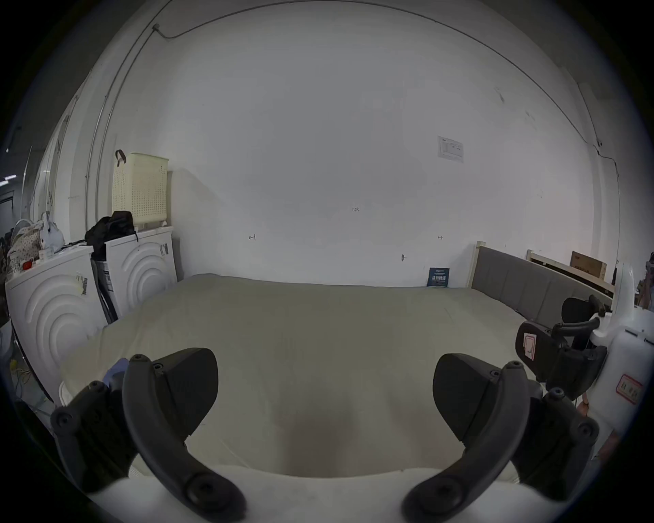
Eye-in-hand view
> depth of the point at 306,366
approx. 19.5 in
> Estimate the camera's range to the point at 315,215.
approx. 44.4 in
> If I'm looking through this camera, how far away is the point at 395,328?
approx. 27.6 in
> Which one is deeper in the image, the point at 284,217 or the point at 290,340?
the point at 284,217
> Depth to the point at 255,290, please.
approx. 39.4 in
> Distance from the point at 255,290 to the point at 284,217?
approx. 18.3 in
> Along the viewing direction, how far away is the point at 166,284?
approx. 38.8 in
